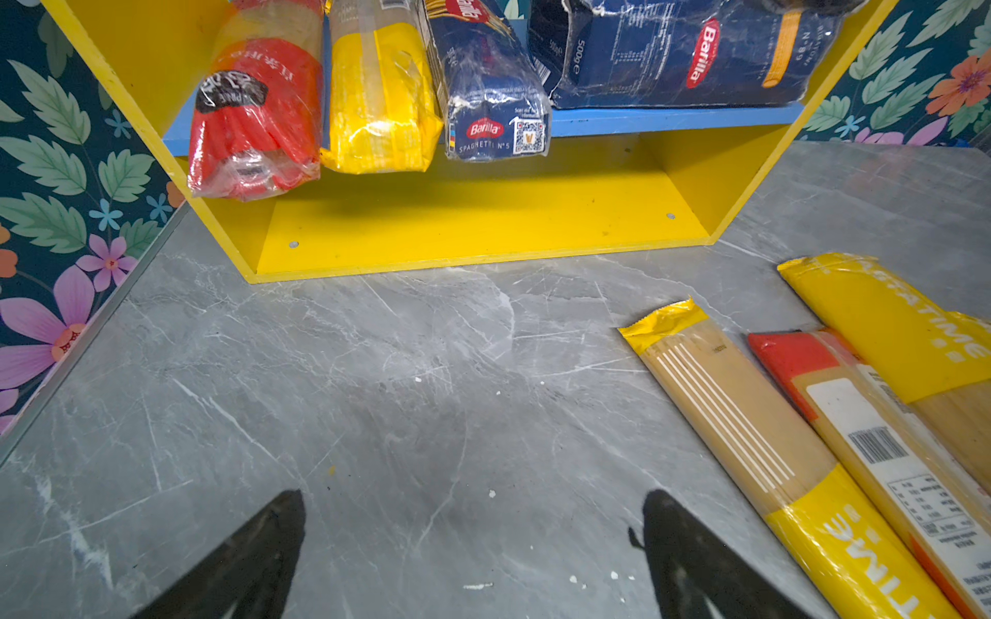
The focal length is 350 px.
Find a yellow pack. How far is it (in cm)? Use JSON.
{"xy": [387, 125], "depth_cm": 19.8}
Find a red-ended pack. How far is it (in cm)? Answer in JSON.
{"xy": [256, 117], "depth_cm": 18.0}
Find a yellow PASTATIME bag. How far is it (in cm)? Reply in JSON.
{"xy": [803, 493], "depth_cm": 23.3}
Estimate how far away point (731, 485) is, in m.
0.26
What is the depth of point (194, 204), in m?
0.28
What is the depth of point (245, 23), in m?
0.26
